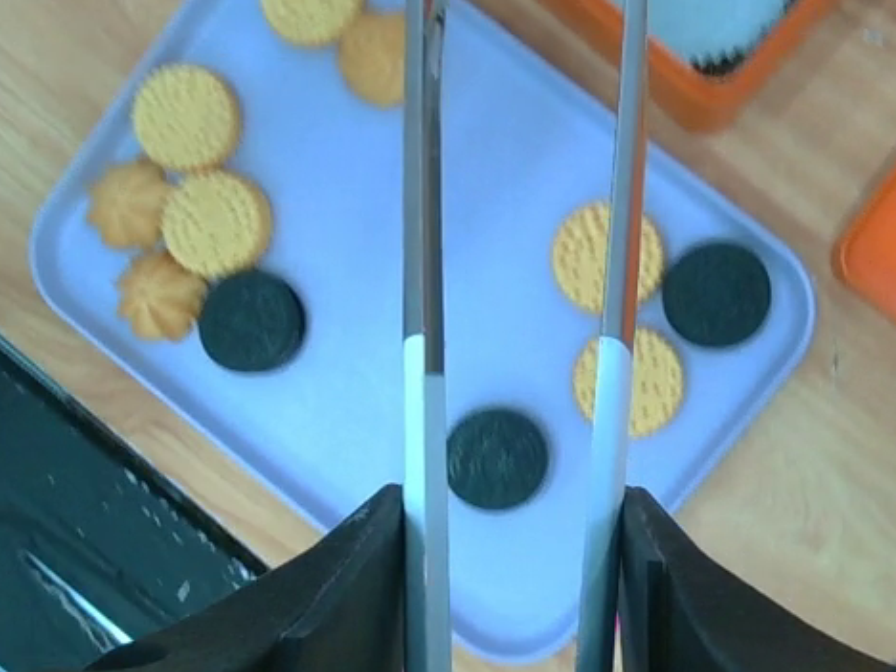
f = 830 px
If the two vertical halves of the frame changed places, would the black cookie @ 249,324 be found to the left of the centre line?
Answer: No.
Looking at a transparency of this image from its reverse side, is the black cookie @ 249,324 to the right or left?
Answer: Right.
